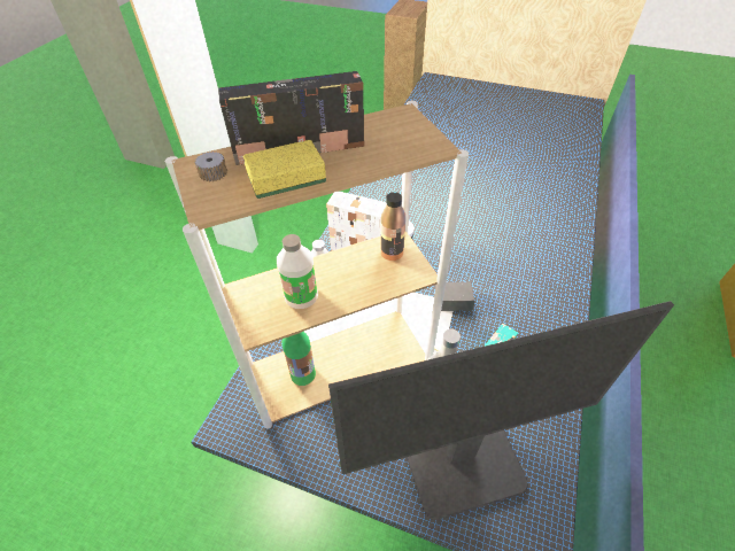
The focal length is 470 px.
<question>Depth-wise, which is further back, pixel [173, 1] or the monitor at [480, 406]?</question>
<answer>pixel [173, 1]</answer>
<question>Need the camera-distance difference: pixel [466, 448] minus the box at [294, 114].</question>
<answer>26.9 cm</answer>
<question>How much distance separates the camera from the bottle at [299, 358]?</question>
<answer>99.4 cm</answer>
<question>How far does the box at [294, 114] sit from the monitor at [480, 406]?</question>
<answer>52.9 cm</answer>
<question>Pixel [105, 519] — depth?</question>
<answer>173.1 cm</answer>
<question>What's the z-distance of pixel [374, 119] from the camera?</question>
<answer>75.9 cm</answer>
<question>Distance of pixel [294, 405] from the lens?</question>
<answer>104.8 cm</answer>
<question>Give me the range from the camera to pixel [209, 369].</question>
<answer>215.0 cm</answer>
